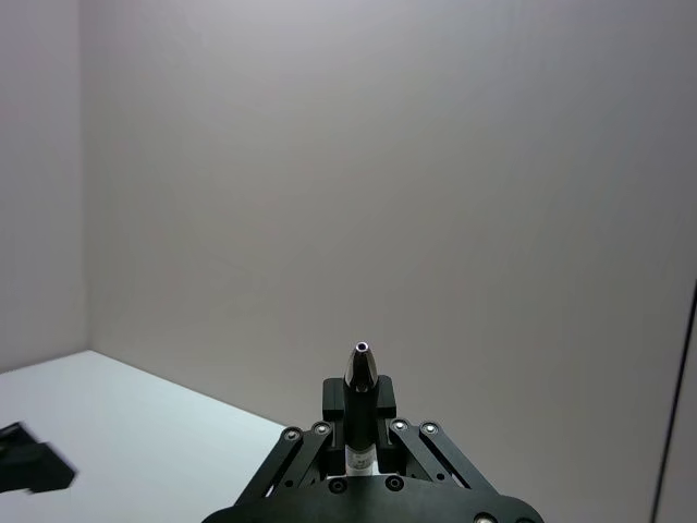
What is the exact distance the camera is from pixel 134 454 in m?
0.549

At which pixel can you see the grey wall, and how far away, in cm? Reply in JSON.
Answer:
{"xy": [328, 165], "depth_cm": 56.6}

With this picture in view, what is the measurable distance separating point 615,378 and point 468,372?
151mm

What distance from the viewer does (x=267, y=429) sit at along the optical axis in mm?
631

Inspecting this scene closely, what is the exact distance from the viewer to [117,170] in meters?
0.749

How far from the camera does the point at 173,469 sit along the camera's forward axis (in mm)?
531

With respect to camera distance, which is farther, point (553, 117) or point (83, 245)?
point (83, 245)

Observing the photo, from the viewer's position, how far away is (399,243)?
1.754ft

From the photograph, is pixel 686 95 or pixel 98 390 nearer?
pixel 686 95

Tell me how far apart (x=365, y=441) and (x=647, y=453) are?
0.434 meters

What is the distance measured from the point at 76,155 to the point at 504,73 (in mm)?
713

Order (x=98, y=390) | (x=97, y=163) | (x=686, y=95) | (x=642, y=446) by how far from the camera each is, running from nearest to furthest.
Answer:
(x=686, y=95) → (x=642, y=446) → (x=98, y=390) → (x=97, y=163)

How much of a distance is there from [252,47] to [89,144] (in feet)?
1.288

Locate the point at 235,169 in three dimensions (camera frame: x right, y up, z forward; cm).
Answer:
(-16.2, 13.7, 63.2)

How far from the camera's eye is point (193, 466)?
538 millimetres

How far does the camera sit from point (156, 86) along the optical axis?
26.61 inches

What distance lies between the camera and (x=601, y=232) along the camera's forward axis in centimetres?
42.6

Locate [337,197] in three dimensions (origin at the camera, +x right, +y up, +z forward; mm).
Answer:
(-12, 85, 568)
